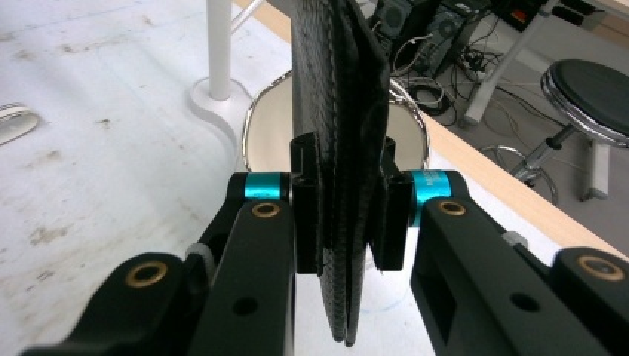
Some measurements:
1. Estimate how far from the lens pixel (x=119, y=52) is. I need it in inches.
14.1 in
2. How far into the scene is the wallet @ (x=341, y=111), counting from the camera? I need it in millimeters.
75 mm
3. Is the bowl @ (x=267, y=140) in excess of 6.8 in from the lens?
yes
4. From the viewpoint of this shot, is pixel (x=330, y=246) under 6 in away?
yes
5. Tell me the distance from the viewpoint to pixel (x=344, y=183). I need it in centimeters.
8.3 cm
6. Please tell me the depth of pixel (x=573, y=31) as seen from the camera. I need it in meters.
1.403 m
